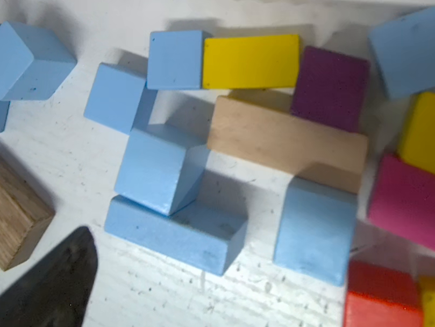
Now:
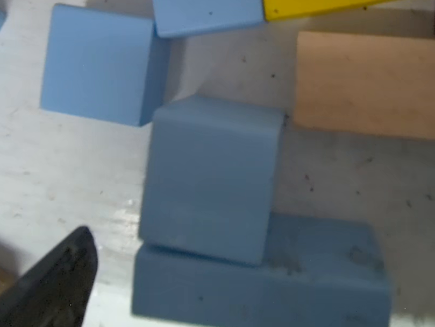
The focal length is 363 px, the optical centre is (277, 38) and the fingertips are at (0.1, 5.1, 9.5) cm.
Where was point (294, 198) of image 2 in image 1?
[209, 194]
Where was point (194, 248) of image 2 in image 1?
[139, 201]
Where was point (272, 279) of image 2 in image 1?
[172, 225]
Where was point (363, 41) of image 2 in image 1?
[248, 108]
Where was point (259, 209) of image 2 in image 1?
[171, 187]
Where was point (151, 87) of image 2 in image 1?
[138, 115]
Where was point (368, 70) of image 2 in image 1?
[247, 124]
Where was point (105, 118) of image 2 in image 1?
[114, 128]
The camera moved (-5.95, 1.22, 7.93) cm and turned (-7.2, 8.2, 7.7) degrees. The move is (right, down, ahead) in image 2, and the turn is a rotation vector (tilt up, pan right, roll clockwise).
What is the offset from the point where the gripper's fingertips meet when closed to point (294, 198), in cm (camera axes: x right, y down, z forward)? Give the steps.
Match in image 1: (209, 194)
Lens distortion: small
Without the rotation = (209, 194) rotated by (7.2, -8.2, -7.7) degrees = (177, 158)
Parallax in x = 177 - 294 = -117 px
Pixels from centre = 177 - 277 = -100 px
Depth = (focal length * move right - pixels from centre * move ahead) / parallax = (363 * (-5.95) - (-100) * 7.93) / (-117) = (-2159.85 - (-793)) / (-117) = -1366.85 / (-117) = 11.7 cm
Right of the camera: about 0.6 cm
Down from the camera: about 4.8 cm
Offset = (right, down, depth) - fingertips = (0.6, 4.8, 11.7) - (0.1, 5.1, 9.5) = (0.5, -0.3, 2.2) cm
Between the fingers? no
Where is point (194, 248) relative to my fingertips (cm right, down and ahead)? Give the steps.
Match in image 1: (139, 201)
Lens distortion: small
Without the rotation = (139, 201) rotated by (7.2, -8.2, -7.7) degrees = (106, 177)
Parallax in x = 106 - 194 = -88 px
Pixels from centre = 106 - 277 = -171 px
Depth = (focal length * move right - pixels from centre * move ahead) / parallax = (363 * (-5.95) - (-171) * 7.93) / (-88) = (-2159.85 - (-1356.03)) / (-88) = -803.82 / (-88) = 9.1 cm
Right of the camera: about -2.1 cm
Down from the camera: about 4.9 cm
Offset = (right, down, depth) - fingertips = (-2.1, 4.9, 9.1) - (0.1, 5.1, 9.5) = (-2.2, -0.2, -0.4) cm
Between the fingers? maybe
